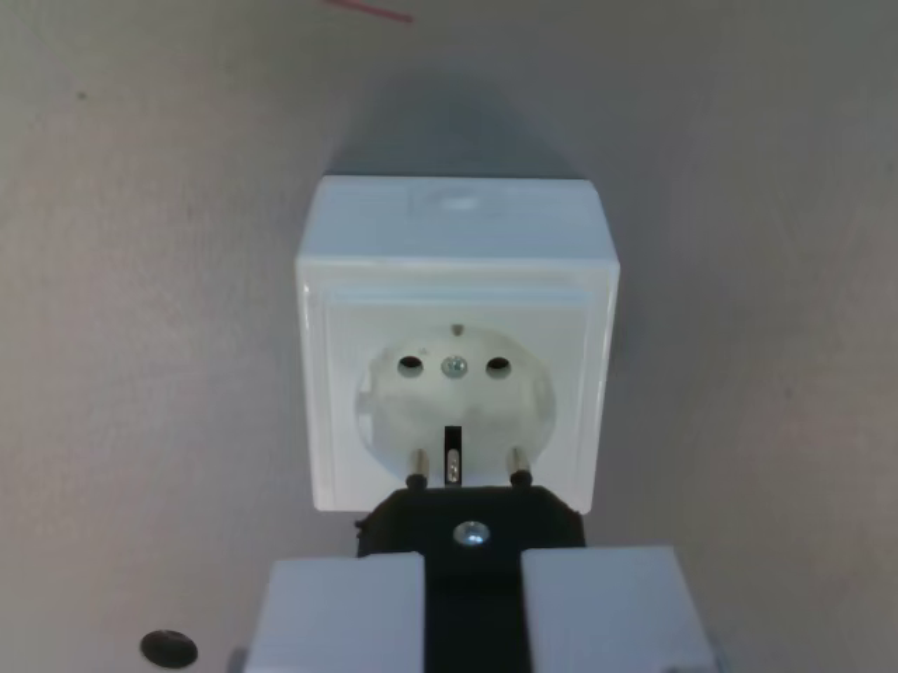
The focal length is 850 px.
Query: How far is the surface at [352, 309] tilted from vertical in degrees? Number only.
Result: 86
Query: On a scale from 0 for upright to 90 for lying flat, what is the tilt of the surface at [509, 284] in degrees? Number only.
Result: 64
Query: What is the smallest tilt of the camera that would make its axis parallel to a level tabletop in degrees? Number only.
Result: 61
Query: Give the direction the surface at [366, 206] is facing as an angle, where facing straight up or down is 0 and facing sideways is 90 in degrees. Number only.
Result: 89
